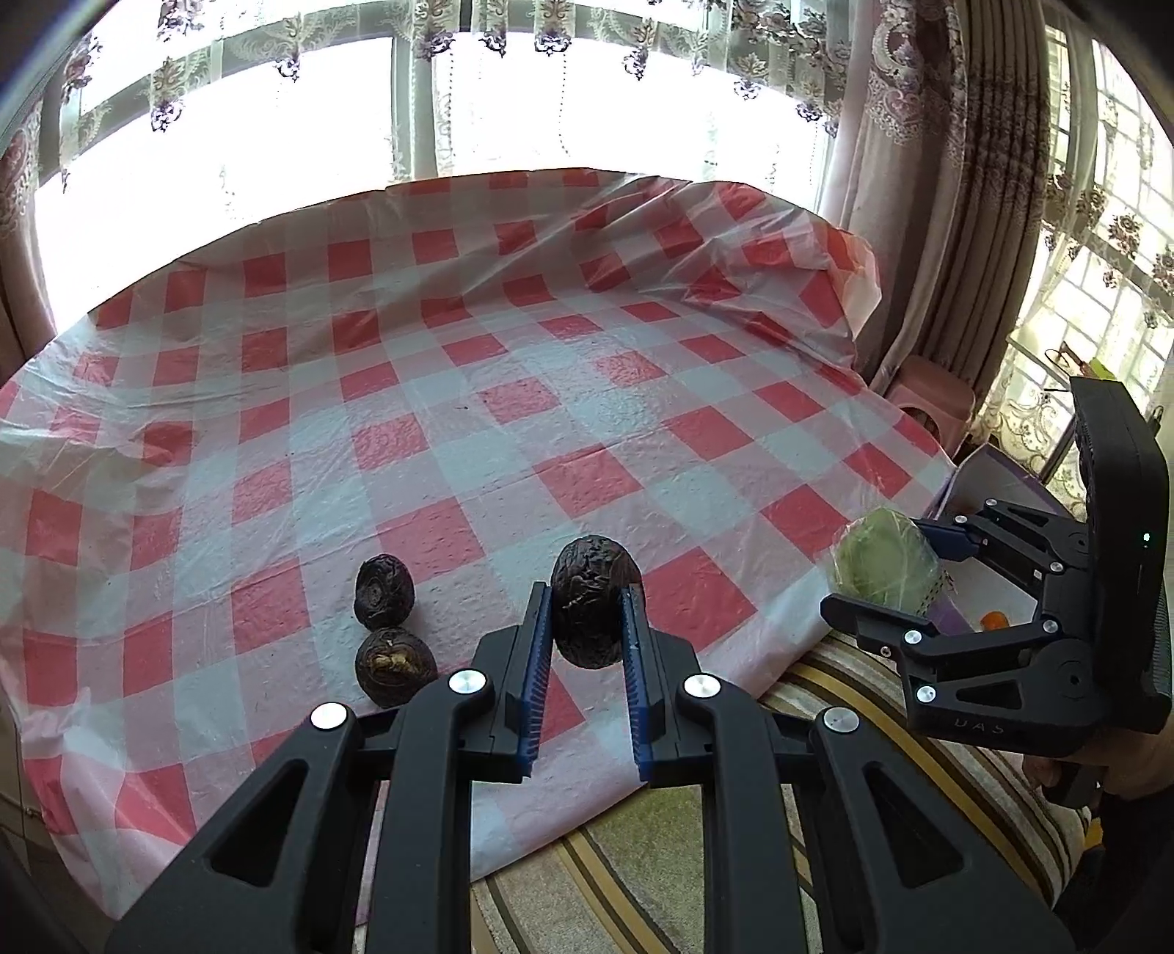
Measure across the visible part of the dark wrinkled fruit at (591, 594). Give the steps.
Actual span: about 3.7 cm
Opposite edges: (573, 663), (606, 538)
Span in the image = sqrt((606 - 573)^2 + (663 - 538)^2) = 129 px
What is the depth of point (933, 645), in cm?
12.2
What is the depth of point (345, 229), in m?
0.44
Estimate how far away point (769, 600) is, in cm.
24.1
